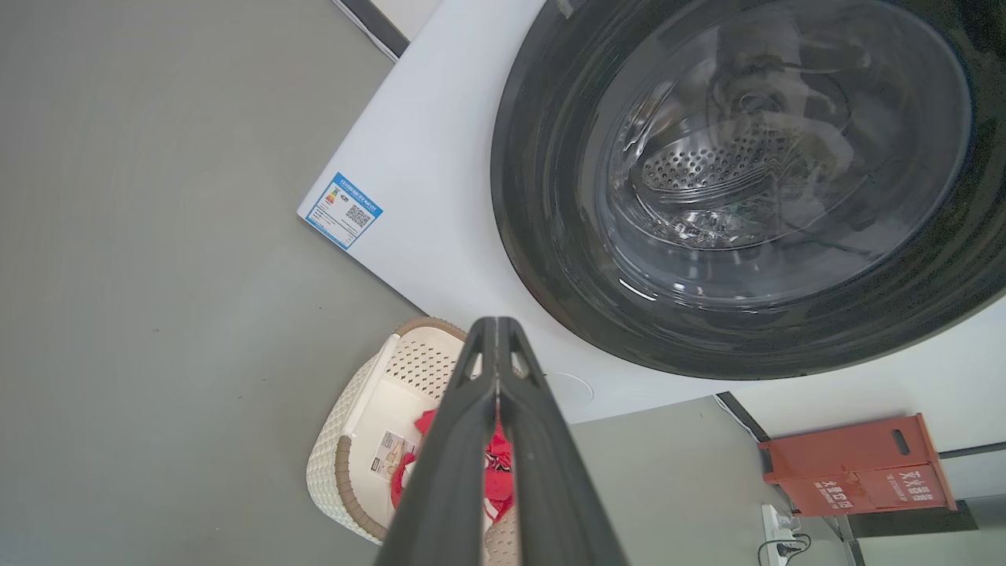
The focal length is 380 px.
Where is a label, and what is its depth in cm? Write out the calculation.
Pixel: (343, 215)
Edges: (321, 195), (363, 231)
Size in pixels = sqrt((363 - 321)^2 + (231 - 195)^2) = 55 px
Actual size ≈ 6.8 cm
Distance from the camera = focal length * actual size / size in pixels = 380 * 6.8 / 55 = 47.0 cm
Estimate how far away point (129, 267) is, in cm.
38.7
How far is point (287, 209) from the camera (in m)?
0.538
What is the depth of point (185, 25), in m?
0.549
